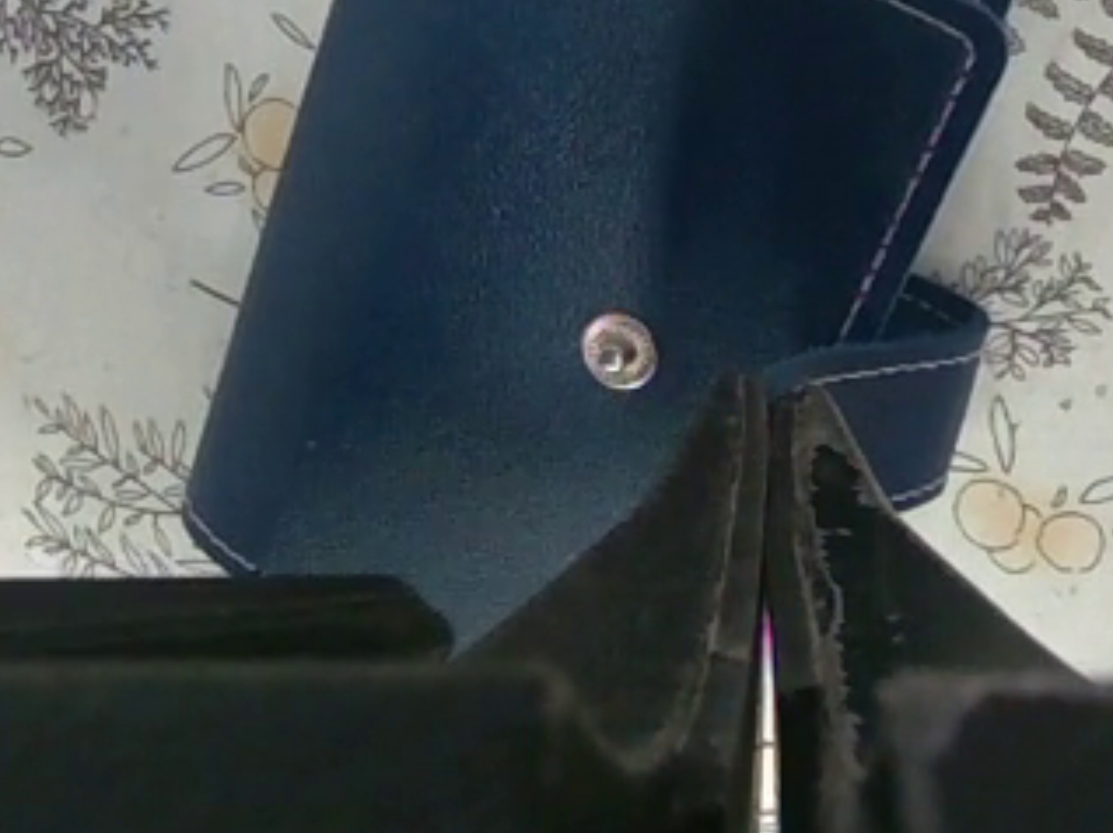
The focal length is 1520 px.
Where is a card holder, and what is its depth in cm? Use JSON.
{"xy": [575, 236], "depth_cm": 16.8}
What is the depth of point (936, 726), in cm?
3.3
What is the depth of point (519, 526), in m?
0.178
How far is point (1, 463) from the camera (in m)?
0.221
